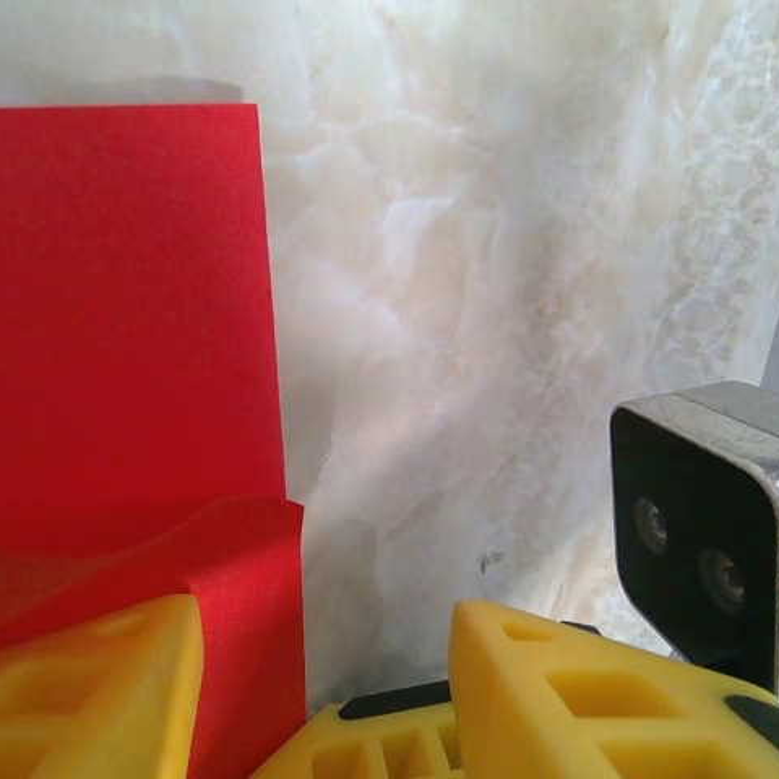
how far to strafe and how far to raise or lower to aim at the red paper at (x=39, y=307)
Options: right: 1.2 in; down: 2.0 in | left: 1.2 in; down: 2.0 in | right: 1.2 in; up: 2.0 in | left: 1.2 in; up: 2.0 in
left: 1.2 in; up: 2.0 in
